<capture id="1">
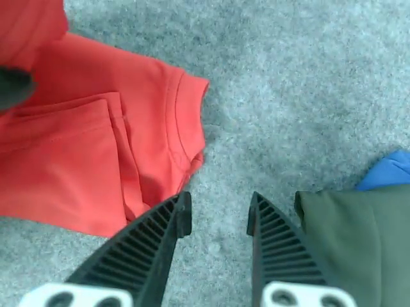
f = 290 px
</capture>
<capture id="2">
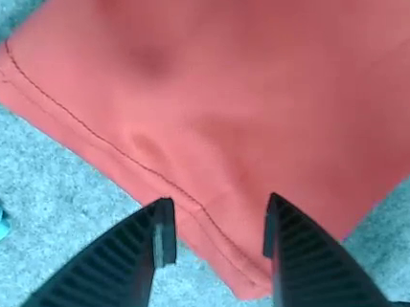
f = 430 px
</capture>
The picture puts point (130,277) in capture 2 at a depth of 9.8 cm.
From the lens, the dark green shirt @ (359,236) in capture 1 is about 17.7 cm away.
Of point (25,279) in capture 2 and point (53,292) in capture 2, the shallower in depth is point (53,292) in capture 2.
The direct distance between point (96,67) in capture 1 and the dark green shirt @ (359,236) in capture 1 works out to 20.2 cm.
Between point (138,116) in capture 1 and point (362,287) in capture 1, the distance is 18.0 cm.
